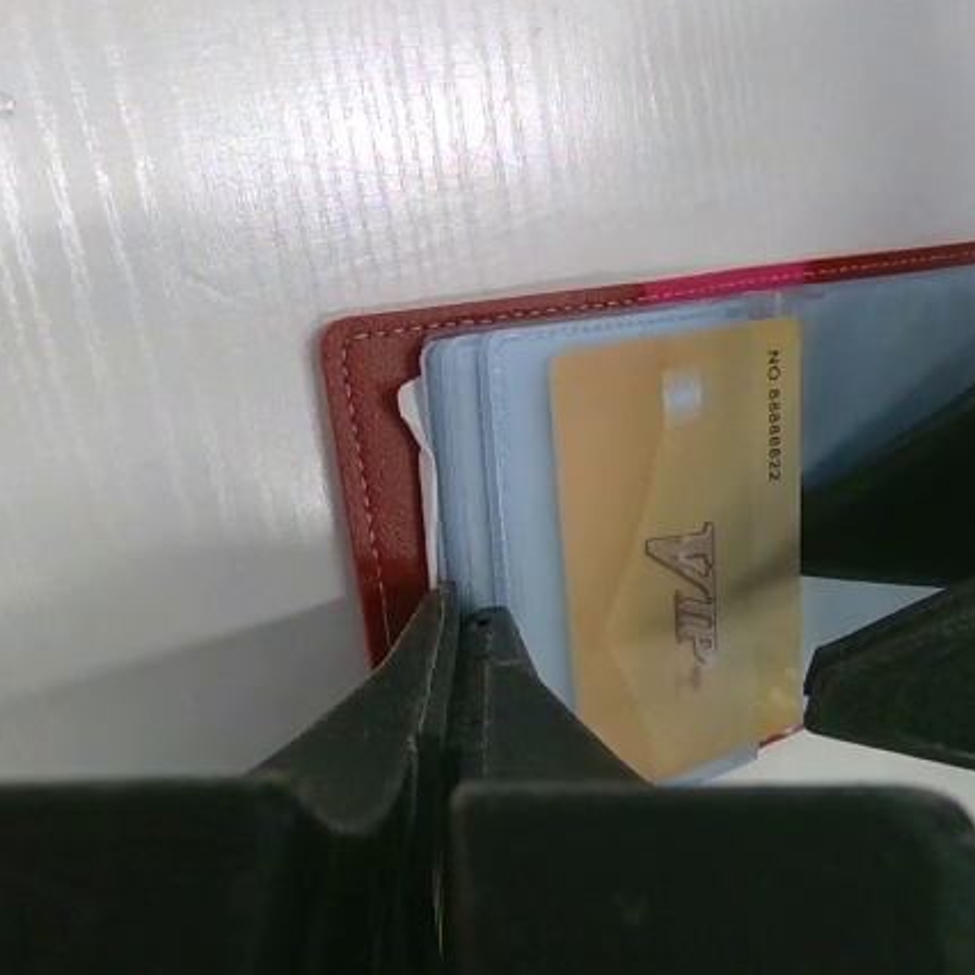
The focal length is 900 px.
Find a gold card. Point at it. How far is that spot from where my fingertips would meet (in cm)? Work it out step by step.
Where the fingertips would meet: pixel (478, 627), depth: about 14.9 cm
Gold card: pixel (676, 424), depth: about 15.7 cm
Forward = object depth - fingertip depth = 15.7 - 14.9 = 0.8 cm
Right of the fingertips: about 3.4 cm
Down from the fingertips: about -3.4 cm
Total distance = sqrt(forward^2 + right^2 + down^2) = sqrt(0.8^2 + 3.4^2 + (-3.4)^2) = 4.9 cm
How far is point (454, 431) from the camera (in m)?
0.141
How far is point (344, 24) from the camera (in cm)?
13.1
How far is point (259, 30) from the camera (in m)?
0.125
